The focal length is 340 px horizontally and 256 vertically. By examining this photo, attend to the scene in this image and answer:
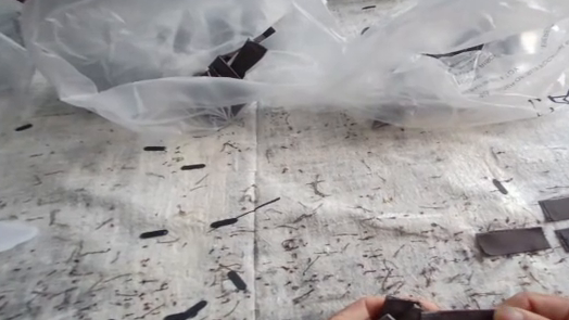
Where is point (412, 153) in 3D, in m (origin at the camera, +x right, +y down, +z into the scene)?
(0.115, -0.008, 0.289)

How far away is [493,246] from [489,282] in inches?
1.31

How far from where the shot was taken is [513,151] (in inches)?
10.38

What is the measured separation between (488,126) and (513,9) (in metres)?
0.130

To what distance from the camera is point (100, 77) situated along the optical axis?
326mm

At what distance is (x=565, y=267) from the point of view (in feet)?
0.653

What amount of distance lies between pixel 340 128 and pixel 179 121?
144 mm

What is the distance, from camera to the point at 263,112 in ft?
1.221

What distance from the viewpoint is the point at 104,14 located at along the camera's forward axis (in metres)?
0.283

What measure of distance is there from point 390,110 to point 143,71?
22.5 centimetres

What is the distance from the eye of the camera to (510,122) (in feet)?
0.948

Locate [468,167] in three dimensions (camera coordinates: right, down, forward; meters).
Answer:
(0.159, 0.008, 0.266)

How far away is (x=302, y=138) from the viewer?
1.088 ft

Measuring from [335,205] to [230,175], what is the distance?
101mm

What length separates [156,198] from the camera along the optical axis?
0.310 meters

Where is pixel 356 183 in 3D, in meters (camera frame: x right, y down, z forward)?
(0.062, 0.026, 0.285)

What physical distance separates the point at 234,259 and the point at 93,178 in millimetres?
166

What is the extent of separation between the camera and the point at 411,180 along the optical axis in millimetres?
271
